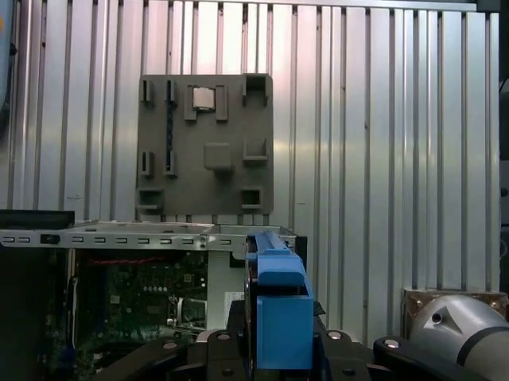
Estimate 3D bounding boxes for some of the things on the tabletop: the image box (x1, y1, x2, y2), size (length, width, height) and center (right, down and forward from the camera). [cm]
- gray plastic fixture board: [137, 74, 274, 215], [21.6, 20.6, 14.7], [-7.2, -7.4, 42.4] cm

